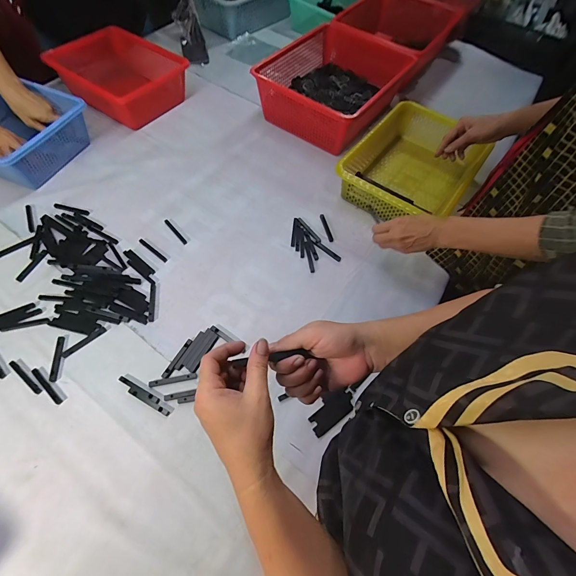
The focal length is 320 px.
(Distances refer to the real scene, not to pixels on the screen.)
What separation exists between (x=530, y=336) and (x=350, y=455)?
19.9 centimetres

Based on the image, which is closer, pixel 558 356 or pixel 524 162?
pixel 558 356

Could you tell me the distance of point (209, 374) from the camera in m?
0.298

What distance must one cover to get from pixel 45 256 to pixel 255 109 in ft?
2.202

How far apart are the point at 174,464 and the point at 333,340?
335mm

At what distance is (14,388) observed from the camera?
0.511m

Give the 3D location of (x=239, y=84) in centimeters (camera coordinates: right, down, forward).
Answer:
(-15.1, -63.1, 98.1)

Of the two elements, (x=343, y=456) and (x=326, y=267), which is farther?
(x=326, y=267)

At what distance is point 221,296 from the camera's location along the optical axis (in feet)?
2.020

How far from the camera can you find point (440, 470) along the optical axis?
0.683ft

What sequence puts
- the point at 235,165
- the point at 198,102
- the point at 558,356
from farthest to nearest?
1. the point at 198,102
2. the point at 235,165
3. the point at 558,356

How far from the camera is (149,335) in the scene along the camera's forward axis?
56.6cm

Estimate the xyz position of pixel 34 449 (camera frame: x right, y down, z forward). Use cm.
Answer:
(-37.7, 24.0, 47.2)

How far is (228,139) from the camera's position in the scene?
82.5cm

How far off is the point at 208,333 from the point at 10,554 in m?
0.377

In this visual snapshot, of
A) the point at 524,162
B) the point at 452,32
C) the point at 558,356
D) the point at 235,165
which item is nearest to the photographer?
the point at 558,356

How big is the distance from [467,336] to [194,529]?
0.438 m

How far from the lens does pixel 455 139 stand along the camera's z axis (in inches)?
27.50

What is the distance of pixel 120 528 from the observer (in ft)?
1.415

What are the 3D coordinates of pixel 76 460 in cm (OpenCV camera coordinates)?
(-31.2, 25.4, 46.7)

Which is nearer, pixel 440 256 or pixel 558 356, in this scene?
pixel 558 356

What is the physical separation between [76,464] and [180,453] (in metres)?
0.149

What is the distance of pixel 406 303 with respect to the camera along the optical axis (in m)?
0.629
